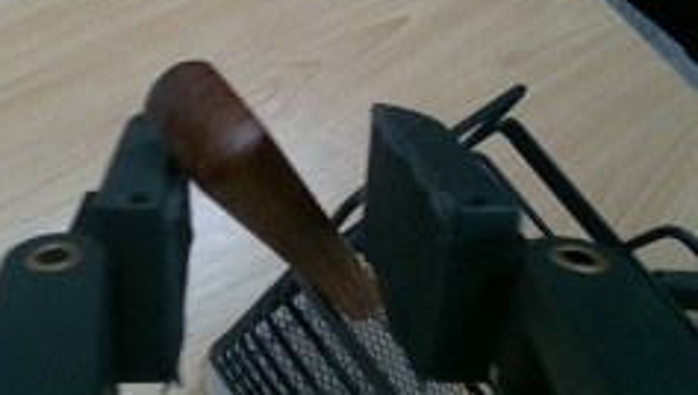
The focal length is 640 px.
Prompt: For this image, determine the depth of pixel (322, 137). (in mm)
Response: 324 millimetres.

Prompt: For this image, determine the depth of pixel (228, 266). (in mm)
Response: 276 millimetres.

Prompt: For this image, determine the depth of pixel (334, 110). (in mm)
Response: 333 millimetres.

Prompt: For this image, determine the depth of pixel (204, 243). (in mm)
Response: 275 millimetres.

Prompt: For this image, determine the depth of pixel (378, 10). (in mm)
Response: 376 millimetres.

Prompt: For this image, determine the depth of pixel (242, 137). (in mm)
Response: 63 millimetres.

